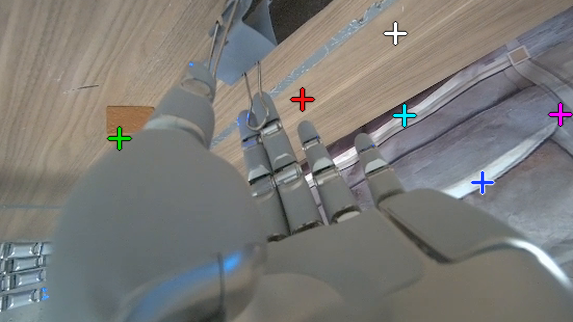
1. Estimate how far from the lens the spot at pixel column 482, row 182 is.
~42.8 cm
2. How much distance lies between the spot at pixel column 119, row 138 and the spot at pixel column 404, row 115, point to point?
~52.7 cm
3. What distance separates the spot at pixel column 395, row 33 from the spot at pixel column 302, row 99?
~15.7 cm
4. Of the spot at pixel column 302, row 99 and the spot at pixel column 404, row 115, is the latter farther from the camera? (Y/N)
Y
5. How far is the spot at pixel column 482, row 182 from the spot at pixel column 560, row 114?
~14.1 cm
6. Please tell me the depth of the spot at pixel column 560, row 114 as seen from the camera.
~37.1 cm
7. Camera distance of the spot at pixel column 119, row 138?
~29.9 cm
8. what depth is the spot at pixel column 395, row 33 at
~32.8 cm
